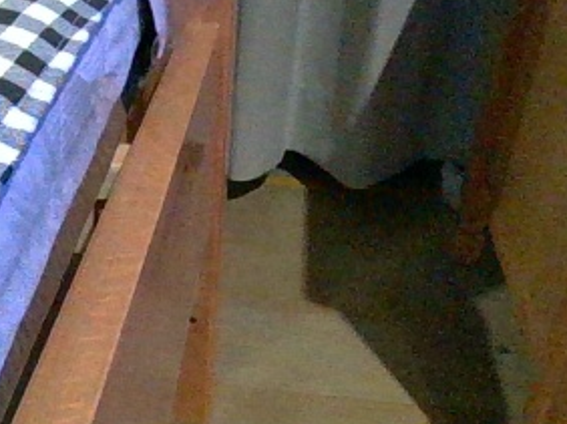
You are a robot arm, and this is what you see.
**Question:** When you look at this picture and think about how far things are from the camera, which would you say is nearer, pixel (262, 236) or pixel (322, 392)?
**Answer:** pixel (322, 392)

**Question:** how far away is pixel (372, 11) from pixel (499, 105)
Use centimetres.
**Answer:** 17.8 cm

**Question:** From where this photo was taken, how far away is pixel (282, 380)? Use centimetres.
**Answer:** 78.8 cm

